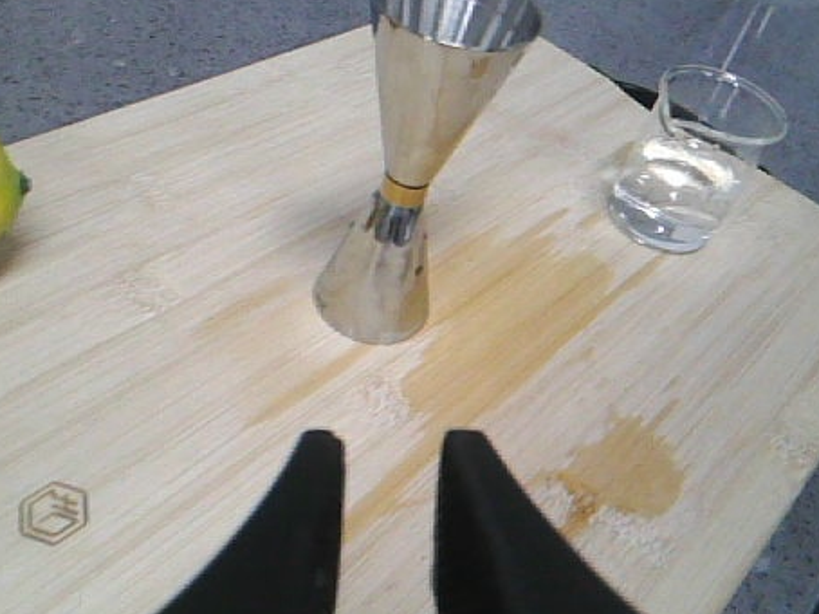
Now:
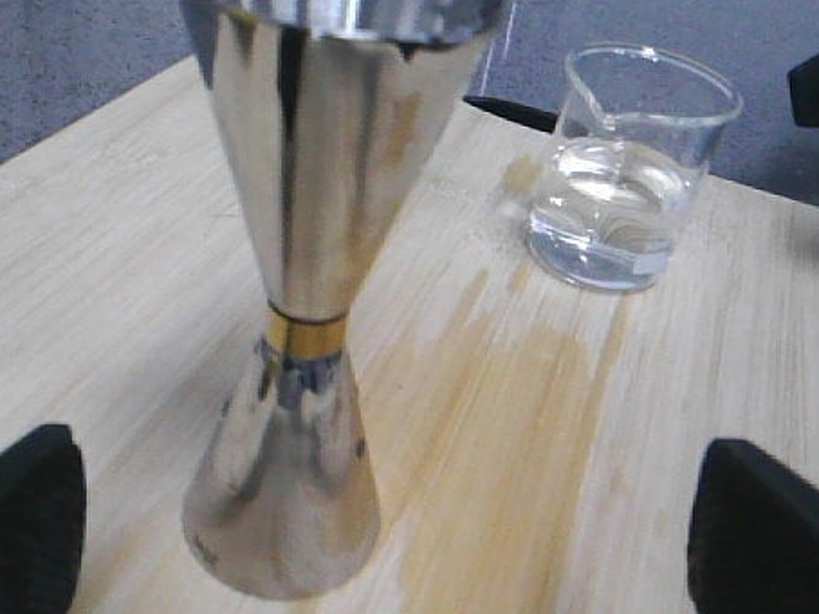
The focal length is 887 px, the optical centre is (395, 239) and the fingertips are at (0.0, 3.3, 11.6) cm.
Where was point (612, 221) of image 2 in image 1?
[666, 196]
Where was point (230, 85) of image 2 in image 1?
[383, 49]
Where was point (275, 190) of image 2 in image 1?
[396, 108]
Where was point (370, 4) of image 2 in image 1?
[476, 15]
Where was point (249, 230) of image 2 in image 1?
[382, 127]
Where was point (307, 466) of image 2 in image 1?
[383, 268]
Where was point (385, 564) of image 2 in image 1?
[418, 344]
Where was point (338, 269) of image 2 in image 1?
[422, 158]
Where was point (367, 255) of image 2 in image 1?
[441, 155]
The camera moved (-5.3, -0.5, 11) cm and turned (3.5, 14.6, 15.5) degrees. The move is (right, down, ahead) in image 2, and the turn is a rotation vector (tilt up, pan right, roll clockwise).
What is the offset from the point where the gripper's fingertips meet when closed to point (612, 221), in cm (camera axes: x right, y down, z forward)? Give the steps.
Same point in image 1: (666, 196)
Lens distortion: small
With the camera's turn undone = (666, 196) rotated by (-3.5, -14.6, -15.5) degrees = (421, 212)
Disparity in x = 421 − 612 = -191 px
Pixels from centre = 421 − 395 = 26 px
Depth = (focal length × move right − pixels from centre × move ahead) / disparity = (887 × (-5.3) − 26 × 11) / (-191) = (-4701.1 − 286) / (-191) = -4987.1 / (-191) = 26.1 cm
Right of the camera = (x − centre x) × depth / focal length = (612 − 395) × 26.1 / 887 = 6.4 cm
Down from the camera = (y − centre y) × depth / focal length = (221 − 239) × 26.1 / 887 = -0.5 cm
Offset = (right, down, depth) − fingertips = (6.4, -0.5, 26.1) − (0.0, 3.3, 11.6) = (6.4, -3.8, 14.5) cm
Is that point where the fingertips would close? no
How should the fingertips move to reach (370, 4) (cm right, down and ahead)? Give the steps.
Same point in image 1: (476, 15)
Lens distortion: small
With the camera's turn undone = (476, 15) rotated by (-3.5, -14.6, -15.5) degrees = (195, 85)
Disparity in x = 195 − 370 = -175 px
Pixels from centre = 195 − 395 = -200 px
Depth = (focal length × move right − pixels from centre × move ahead) / disparity = (887 × (-5.3) − (-200) × 11) / (-175) = (-4701.1 − (-2200)) / (-175) = -2501.1 / (-175) = 14.3 cm
Right of the camera = (x − centre x) × depth / focal length = (370 − 395) × 14.3 / 887 = -0.4 cm
Down from the camera = (y − centre y) × depth / focal length = (4 − 239) × 14.3 / 887 = -3.8 cm
Offset = (right, down, depth) − fingertips = (-0.4, -3.8, 14.3) − (0.0, 3.3, 11.6) = (-0.4, -7.1, 2.7) cm
Is that point where the fingertips would close? no
